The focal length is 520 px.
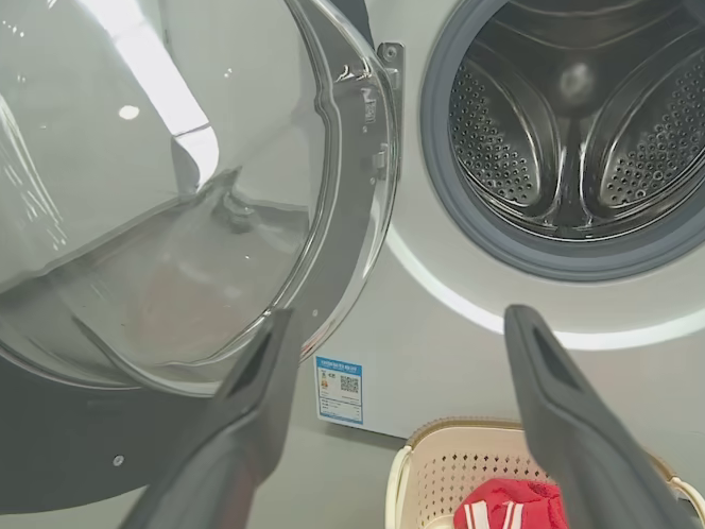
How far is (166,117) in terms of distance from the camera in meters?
0.316

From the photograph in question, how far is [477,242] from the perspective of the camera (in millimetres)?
582

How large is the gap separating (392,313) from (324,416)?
0.206 metres

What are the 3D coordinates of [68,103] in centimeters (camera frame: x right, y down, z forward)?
(-14.6, -8.3, 27.7)

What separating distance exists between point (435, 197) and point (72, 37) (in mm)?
386

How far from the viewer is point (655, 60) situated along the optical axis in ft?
2.345

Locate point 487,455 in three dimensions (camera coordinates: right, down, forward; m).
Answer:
(0.161, 0.226, 0.603)

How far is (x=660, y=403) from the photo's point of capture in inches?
23.29

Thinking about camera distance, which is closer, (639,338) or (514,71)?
(639,338)

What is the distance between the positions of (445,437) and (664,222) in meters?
0.338

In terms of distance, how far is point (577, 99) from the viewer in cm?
77.2

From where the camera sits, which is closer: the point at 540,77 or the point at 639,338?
the point at 639,338

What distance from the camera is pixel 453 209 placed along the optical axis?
0.571m

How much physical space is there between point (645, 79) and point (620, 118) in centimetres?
6.4

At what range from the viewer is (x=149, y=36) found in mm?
293

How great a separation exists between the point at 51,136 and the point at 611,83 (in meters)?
0.748

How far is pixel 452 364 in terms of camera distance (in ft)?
2.144

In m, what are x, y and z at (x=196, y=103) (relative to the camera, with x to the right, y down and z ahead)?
(-0.094, -0.099, 0.325)

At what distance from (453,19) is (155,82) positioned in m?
0.303

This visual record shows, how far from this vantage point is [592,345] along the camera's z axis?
0.577 m
